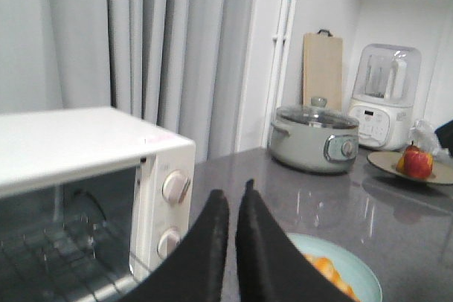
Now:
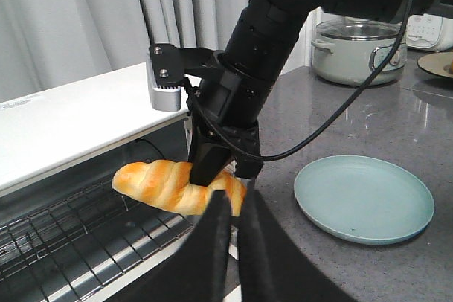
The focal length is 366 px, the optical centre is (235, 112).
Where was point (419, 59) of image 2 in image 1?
[369, 155]
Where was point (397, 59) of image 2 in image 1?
[349, 149]
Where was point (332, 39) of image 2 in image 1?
[290, 122]
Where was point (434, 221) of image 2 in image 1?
out of view
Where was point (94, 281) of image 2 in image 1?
out of view
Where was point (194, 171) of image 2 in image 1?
moved
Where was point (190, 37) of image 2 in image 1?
[153, 98]
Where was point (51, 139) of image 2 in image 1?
out of view
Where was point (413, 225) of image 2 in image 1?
out of view
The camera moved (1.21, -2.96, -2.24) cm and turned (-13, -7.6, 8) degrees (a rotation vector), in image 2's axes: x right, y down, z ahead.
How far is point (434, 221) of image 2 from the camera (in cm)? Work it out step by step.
In image 1: out of view, so can't triangulate
Estimated depth ≈ 51.8 cm
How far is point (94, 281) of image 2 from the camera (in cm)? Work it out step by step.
In image 1: out of view, so can't triangulate
Estimated depth ≈ 41.3 cm
